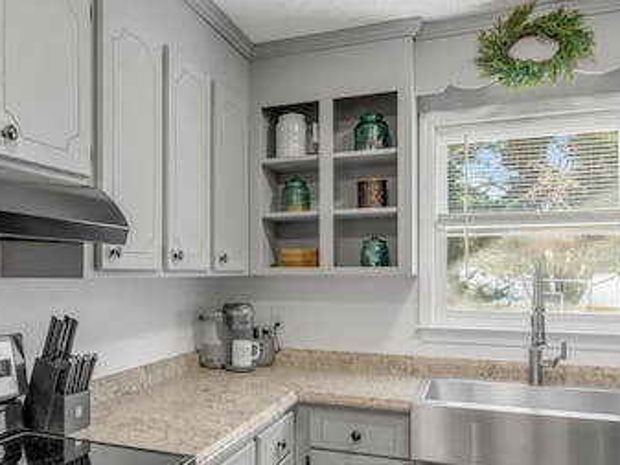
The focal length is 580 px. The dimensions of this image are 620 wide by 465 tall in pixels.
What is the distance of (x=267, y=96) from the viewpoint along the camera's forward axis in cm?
281

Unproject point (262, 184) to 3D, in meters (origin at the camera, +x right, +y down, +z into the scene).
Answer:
(-0.24, -0.22, 2.77)

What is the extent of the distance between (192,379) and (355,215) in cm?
105

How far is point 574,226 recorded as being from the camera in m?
2.69

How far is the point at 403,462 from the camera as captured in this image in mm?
2143

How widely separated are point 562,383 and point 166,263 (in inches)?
67.6

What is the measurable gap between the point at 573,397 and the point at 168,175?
1801 millimetres

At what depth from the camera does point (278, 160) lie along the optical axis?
2.76 m

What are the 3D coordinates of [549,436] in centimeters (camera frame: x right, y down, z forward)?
(77, 67, 200)

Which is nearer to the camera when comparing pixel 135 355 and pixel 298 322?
pixel 135 355

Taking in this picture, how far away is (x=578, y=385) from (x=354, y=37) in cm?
175

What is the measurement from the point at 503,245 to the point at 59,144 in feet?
6.67

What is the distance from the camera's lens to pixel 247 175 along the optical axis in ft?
8.93

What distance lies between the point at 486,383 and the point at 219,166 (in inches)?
56.3

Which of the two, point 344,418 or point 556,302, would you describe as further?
point 556,302

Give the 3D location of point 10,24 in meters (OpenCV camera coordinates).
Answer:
(-0.66, -0.46, 1.23)

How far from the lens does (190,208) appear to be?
2089mm

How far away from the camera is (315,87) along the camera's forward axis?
2.76m

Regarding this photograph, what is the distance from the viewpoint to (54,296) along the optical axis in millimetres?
1734

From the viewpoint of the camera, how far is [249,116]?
9.17 ft
